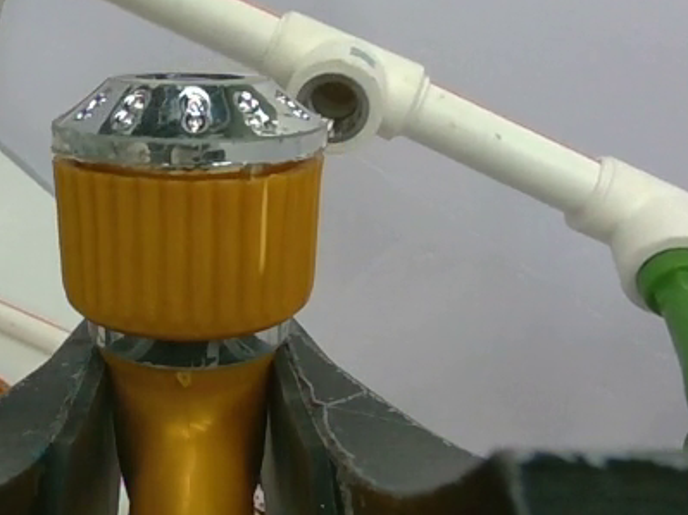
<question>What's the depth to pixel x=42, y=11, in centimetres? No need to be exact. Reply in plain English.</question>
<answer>The camera sees pixel x=42, y=11 at a depth of 80 cm.</answer>
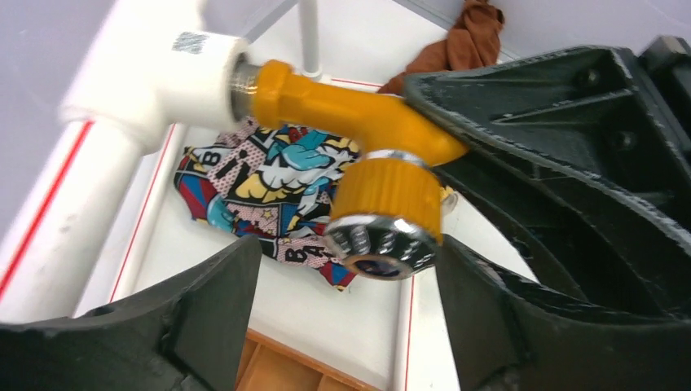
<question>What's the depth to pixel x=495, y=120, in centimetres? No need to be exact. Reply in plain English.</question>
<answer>The camera sees pixel x=495, y=120 at a depth of 13 cm.</answer>
